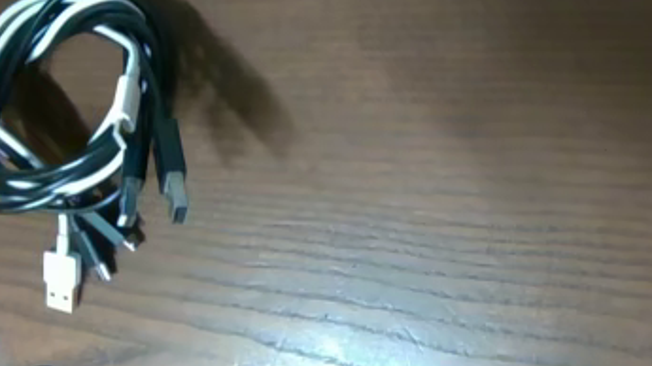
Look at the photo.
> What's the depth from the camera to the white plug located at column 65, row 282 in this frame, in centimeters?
25.7cm
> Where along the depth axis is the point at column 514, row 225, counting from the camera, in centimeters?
21.1cm
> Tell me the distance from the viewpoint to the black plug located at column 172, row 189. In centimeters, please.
22.5cm
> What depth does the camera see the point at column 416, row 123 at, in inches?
8.7in
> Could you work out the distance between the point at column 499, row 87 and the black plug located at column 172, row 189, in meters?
0.122m
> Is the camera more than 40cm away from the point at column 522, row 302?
no
